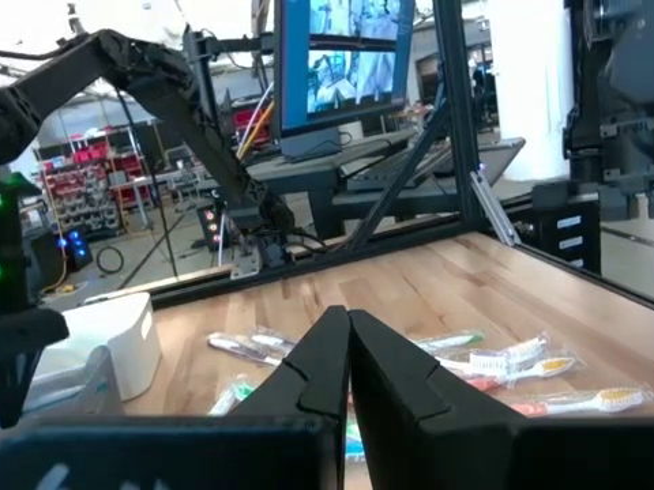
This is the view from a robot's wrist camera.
proximity winner pixel x=495, y=204 vs pixel x=540, y=150	pixel x=495, y=204
depth of pixel x=210, y=360	52.9 centimetres
distant one of pixel x=578, y=242, pixel x=74, y=136	pixel x=74, y=136
estimated depth of pixel x=61, y=279	341.9 centimetres
pixel x=213, y=173 camera distance	67.7 centimetres
